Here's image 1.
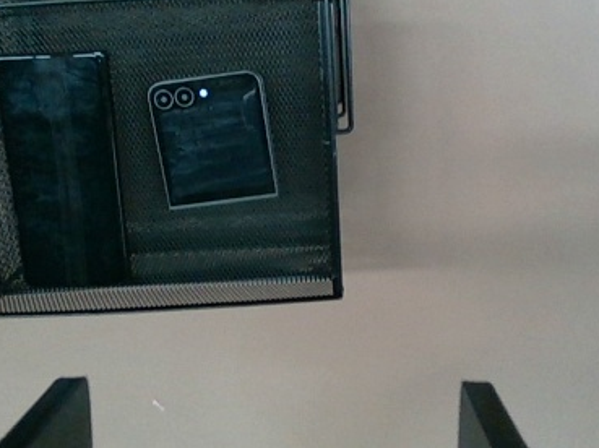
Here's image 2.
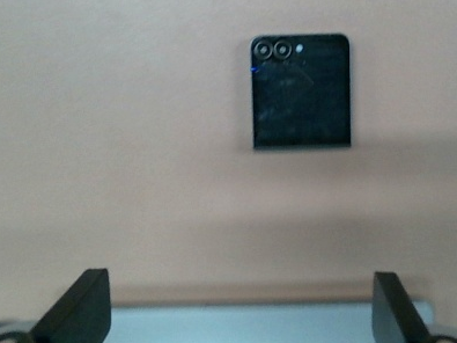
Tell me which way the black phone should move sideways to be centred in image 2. left
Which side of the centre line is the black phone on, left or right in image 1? left
